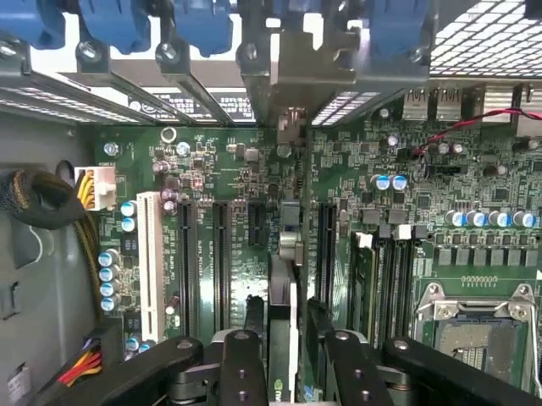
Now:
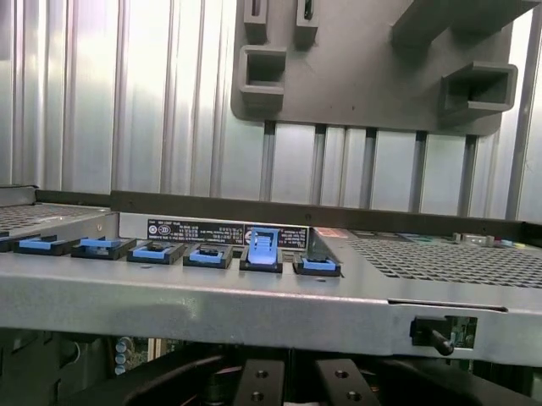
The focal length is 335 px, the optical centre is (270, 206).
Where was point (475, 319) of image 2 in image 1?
moved
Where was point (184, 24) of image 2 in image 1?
out of view
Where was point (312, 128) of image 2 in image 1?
out of view
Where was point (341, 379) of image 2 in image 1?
on the gripper
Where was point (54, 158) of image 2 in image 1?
out of view
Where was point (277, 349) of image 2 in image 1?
moved
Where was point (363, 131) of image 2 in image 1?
out of view
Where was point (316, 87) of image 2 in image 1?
out of view
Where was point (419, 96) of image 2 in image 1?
out of view
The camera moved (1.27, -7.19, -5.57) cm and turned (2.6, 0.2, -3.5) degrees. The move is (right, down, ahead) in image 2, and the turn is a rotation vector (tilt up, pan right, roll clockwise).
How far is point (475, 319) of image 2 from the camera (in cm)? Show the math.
Match in image 1: it moved, so can't triangulate
Depth by eye ≈ 9.8 cm
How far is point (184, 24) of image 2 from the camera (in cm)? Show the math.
Match in image 1: out of view, so can't triangulate
Depth by eye ≈ 25.6 cm
